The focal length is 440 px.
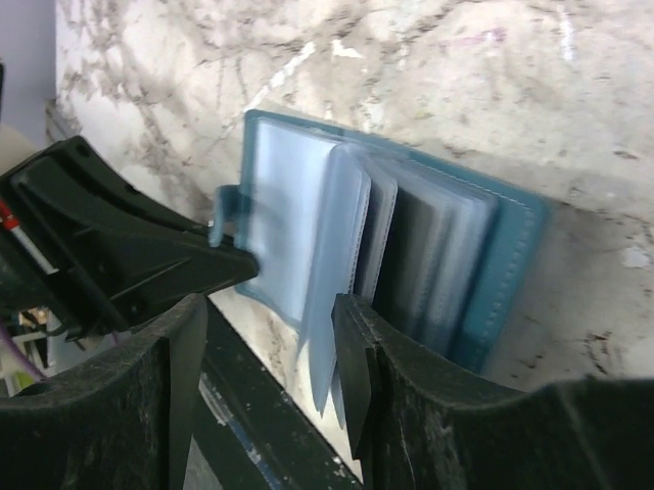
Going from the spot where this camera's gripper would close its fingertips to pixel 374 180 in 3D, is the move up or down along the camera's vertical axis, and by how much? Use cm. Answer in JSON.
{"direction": "up", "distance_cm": 3.8}

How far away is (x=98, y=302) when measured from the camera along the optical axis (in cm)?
21.0

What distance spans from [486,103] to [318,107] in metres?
0.080

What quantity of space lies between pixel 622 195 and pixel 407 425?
9.6 cm

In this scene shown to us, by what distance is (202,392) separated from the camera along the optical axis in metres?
0.319

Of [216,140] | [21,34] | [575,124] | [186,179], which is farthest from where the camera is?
[21,34]

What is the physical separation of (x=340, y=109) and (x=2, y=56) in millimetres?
554

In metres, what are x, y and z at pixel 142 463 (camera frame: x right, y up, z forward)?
(-0.035, -0.041, 0.080)

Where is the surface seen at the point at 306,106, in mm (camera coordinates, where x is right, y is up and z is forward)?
(-10, 65, 207)

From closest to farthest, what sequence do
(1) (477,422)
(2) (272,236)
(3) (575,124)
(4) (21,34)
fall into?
(1) (477,422) < (3) (575,124) < (2) (272,236) < (4) (21,34)

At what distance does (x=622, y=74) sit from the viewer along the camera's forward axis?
0.395 ft

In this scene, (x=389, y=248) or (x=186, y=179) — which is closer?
(x=389, y=248)

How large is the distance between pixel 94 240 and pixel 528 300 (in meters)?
0.183

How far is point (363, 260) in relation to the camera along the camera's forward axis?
0.140 m

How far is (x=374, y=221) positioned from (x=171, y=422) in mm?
77

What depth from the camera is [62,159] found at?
0.211 m

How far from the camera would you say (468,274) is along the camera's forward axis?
0.130m

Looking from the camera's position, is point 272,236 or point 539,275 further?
point 272,236

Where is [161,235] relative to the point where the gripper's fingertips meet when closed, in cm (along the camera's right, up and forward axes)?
(-5.9, 2.4, 5.6)

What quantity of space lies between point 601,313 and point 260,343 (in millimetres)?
180

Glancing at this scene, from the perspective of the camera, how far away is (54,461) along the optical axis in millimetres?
52

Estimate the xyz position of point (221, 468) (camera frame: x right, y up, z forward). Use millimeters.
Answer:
(-78, -163, 316)

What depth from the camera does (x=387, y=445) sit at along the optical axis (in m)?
0.079

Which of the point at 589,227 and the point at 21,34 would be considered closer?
the point at 589,227

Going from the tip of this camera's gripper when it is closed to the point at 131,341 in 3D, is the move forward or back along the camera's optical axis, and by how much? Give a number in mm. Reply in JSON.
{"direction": "back", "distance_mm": 51}

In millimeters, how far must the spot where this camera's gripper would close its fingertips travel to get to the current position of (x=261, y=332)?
118

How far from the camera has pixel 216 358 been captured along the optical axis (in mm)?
306
